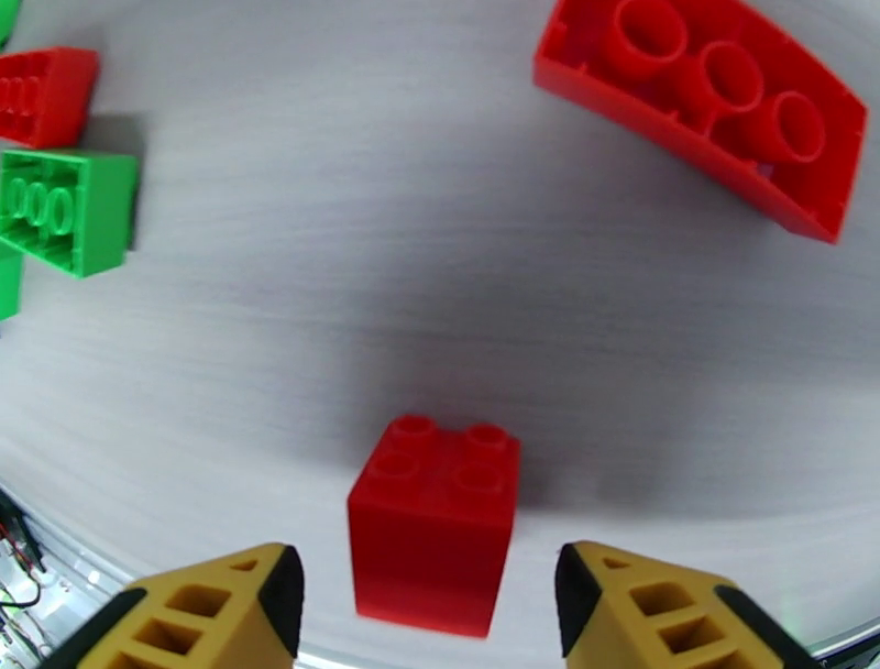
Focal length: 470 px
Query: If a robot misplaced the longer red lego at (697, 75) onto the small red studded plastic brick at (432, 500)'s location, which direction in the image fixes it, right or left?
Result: right
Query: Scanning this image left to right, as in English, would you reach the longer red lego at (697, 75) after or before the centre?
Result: after
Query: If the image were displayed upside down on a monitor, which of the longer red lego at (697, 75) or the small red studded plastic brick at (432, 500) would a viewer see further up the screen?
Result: the small red studded plastic brick
